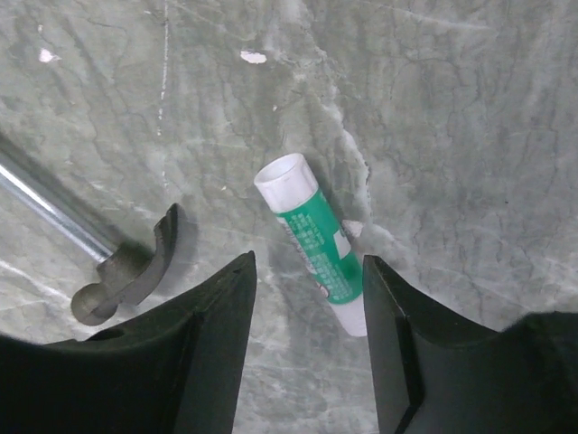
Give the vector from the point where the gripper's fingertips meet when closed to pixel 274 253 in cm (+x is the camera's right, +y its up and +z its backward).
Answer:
(-1.4, 0.2, -2.1)

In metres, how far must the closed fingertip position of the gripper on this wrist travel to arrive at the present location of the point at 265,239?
0.026

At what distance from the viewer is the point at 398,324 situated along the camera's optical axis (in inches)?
3.10

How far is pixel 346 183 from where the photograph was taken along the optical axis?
15.0cm

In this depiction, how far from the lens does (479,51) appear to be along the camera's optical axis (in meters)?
0.121

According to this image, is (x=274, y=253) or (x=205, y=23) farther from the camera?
(x=274, y=253)

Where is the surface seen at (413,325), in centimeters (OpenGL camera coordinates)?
(2.5, -2.2, -7.6)

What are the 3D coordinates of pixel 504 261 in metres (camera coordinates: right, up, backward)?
(0.094, -0.020, -0.163)

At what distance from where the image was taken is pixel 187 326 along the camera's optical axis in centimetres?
8.2

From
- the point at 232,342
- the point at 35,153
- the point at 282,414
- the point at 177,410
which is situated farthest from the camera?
the point at 282,414

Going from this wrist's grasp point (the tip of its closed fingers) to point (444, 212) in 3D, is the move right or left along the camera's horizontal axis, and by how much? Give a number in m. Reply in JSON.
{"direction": "right", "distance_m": 0.055}

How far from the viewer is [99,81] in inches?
5.41

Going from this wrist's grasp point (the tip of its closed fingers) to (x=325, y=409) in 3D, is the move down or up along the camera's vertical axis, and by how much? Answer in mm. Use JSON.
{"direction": "down", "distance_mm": 93}

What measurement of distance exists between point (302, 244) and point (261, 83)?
0.189 feet

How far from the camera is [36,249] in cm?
17.7

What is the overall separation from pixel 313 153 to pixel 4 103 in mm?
109

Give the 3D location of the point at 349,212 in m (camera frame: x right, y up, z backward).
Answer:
(0.025, 0.002, -0.156)

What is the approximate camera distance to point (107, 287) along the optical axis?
0.165 metres

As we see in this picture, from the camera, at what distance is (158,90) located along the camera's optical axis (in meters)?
0.137

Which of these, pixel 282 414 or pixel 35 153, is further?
pixel 282 414

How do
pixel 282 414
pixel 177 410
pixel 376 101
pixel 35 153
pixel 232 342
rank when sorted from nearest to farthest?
pixel 177 410
pixel 232 342
pixel 376 101
pixel 35 153
pixel 282 414

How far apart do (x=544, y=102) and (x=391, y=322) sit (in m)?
0.102

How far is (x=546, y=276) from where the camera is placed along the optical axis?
0.543 ft

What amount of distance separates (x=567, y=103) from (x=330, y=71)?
0.083 meters

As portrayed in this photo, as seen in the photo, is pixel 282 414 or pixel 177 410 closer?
pixel 177 410

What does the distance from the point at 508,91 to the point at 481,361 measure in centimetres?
11.7

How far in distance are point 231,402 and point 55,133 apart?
4.45 inches
